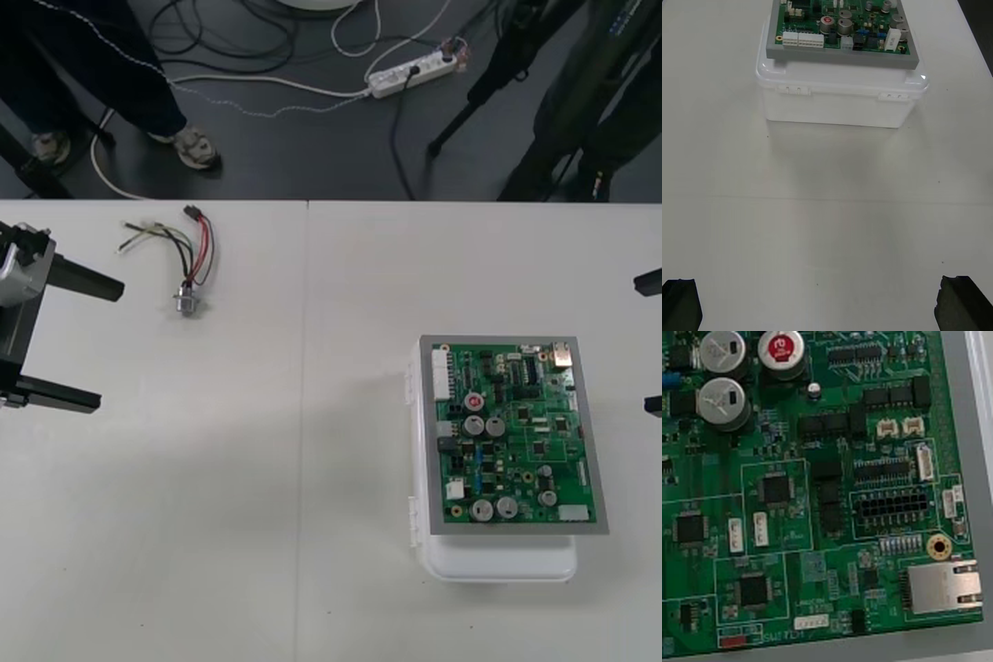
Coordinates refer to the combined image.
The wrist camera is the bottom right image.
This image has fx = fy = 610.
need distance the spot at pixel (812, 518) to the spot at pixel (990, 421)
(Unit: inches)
Close to 7.1 in.

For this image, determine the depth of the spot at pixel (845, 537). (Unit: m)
The camera is 0.236 m from the spot at pixel (845, 537).

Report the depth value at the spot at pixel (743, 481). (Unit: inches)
About 9.5 in from the camera.

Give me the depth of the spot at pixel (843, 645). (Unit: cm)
Close to 23.3 cm.

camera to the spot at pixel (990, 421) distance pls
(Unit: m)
0.372 m or so.

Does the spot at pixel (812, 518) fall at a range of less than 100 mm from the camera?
no

